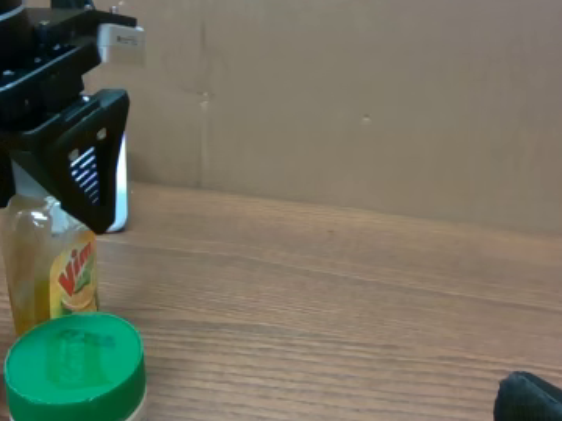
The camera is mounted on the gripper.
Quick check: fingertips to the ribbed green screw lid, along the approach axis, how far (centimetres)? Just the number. 12
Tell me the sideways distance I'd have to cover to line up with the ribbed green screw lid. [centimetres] left: 9
